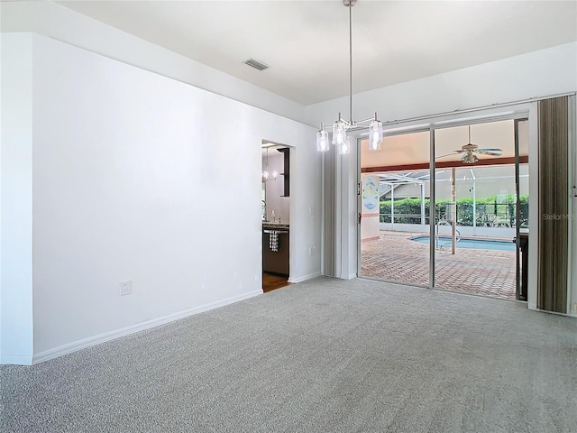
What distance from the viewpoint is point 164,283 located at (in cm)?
338

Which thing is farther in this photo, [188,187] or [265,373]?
[188,187]

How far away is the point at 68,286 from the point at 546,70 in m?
5.32

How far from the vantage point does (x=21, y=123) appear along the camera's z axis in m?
2.47

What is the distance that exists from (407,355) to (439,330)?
0.72m

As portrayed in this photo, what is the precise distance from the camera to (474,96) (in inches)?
164

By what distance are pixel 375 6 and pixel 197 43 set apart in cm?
190

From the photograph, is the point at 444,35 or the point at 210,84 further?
the point at 210,84

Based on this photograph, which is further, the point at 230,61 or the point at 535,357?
the point at 230,61

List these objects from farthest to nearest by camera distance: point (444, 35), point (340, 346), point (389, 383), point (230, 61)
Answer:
point (230, 61), point (444, 35), point (340, 346), point (389, 383)

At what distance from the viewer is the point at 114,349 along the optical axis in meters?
2.73

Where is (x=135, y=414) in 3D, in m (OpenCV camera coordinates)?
(-0.87, 1.12, 1.85)

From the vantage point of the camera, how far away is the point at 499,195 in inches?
177

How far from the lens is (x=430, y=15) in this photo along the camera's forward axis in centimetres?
302

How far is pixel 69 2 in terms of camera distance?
2896mm

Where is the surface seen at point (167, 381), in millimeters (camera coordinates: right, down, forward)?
(-823, 1117, 2213)

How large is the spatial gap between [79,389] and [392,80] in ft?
16.0

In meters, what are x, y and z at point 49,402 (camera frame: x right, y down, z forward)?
(-1.44, 1.12, 1.97)

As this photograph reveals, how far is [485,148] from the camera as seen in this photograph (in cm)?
481

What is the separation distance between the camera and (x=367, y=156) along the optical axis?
5.95 metres

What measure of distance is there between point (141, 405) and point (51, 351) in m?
1.19

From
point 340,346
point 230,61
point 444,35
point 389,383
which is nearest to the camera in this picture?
point 389,383

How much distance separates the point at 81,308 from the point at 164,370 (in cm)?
100
